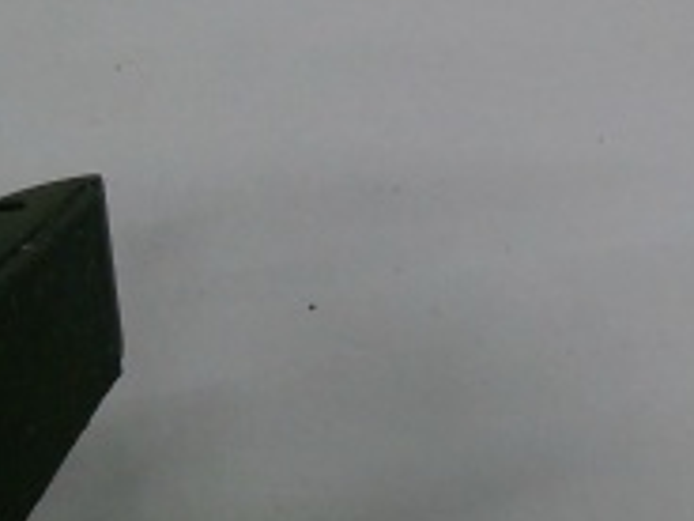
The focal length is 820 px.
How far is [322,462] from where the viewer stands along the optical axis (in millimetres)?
117

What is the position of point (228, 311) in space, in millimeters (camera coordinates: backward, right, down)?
(-125, -17, 7)

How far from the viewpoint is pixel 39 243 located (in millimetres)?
79

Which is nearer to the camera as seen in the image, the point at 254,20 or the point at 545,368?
the point at 545,368

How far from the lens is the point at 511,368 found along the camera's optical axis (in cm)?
13.1

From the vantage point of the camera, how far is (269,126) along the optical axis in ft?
0.47

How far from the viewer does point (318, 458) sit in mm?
117

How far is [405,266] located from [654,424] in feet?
0.16

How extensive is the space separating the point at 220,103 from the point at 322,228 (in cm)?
2.9

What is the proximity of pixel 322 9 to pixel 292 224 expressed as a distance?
5.0cm

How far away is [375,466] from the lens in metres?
0.12

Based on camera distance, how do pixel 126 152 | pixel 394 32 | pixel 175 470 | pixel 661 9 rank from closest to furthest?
pixel 175 470
pixel 126 152
pixel 394 32
pixel 661 9

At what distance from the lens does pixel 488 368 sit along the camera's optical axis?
0.427 feet

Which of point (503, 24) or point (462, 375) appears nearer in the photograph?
point (462, 375)

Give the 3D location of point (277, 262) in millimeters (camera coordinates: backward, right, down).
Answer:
(-130, -11, 0)

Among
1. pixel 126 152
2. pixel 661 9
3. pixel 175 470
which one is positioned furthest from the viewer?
pixel 661 9

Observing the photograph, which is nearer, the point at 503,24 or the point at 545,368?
the point at 545,368

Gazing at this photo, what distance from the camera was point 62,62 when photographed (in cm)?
13.9

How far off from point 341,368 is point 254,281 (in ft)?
0.06

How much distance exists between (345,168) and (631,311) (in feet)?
0.18

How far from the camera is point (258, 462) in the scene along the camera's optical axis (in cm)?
11.5

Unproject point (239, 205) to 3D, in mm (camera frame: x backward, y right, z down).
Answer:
(-134, -17, -9)

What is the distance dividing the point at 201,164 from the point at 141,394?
3.9 centimetres
